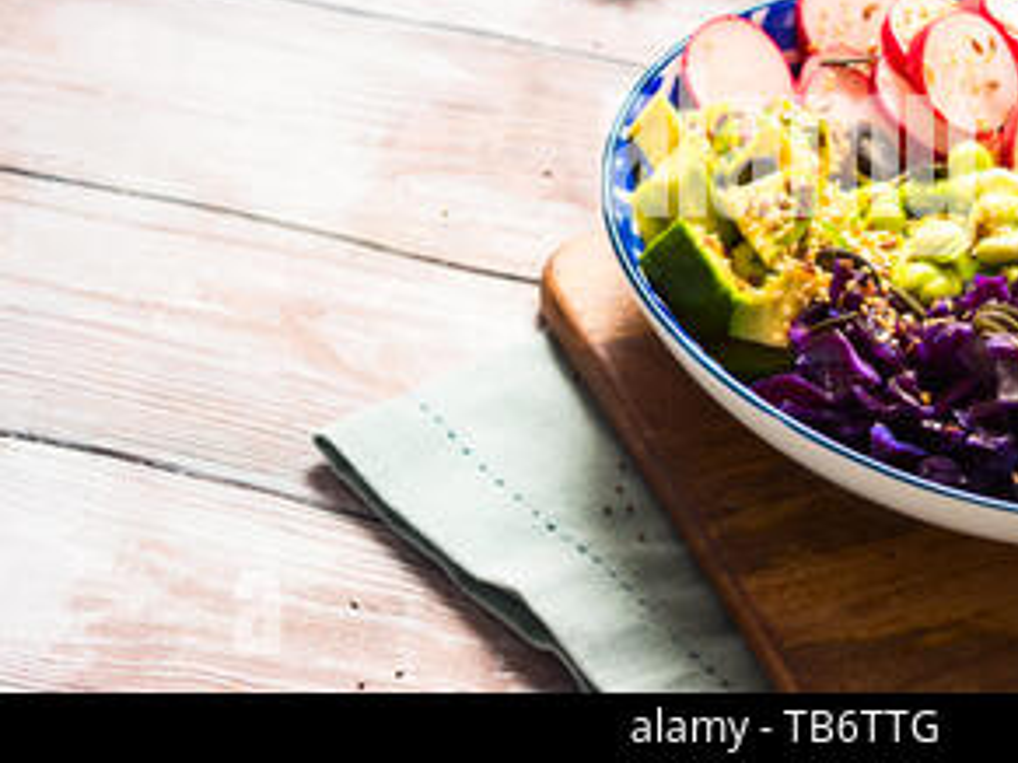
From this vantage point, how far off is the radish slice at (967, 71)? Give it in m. 0.633 m
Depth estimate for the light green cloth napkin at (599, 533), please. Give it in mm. 595 mm
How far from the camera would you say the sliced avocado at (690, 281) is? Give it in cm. 57.6 cm
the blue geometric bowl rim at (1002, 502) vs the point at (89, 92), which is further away the point at (89, 92)
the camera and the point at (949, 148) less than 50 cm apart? no
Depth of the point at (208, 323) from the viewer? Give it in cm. 63.0 cm
